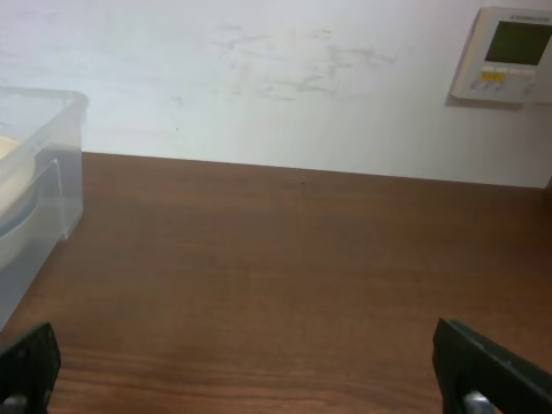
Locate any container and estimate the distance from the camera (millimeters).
(23, 173), 258 mm
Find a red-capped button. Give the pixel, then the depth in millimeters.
I can't spot any red-capped button.
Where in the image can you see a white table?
No white table in view, so I can't say.
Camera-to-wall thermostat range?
Close to 562 mm.
